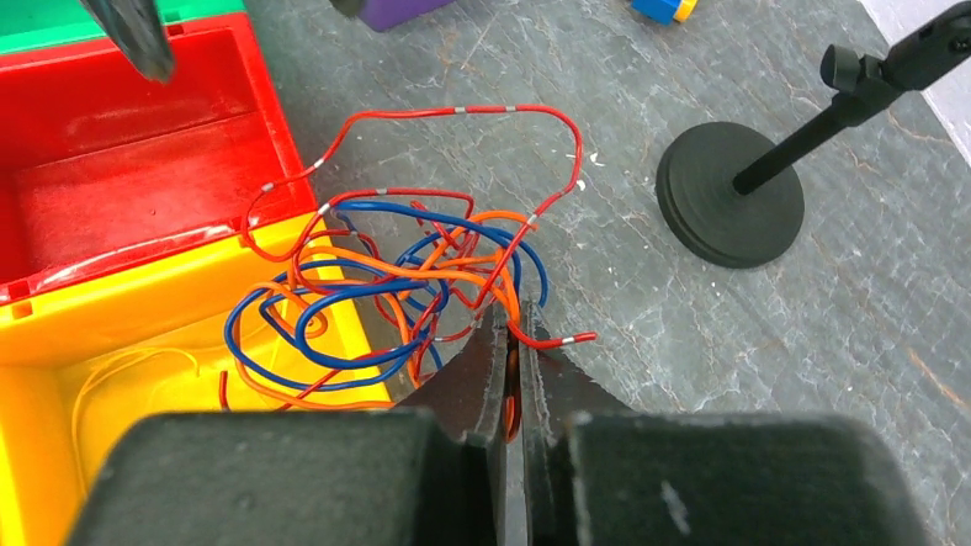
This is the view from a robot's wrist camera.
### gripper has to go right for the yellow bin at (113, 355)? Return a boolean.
False

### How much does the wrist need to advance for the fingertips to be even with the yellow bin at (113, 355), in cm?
5.6 cm

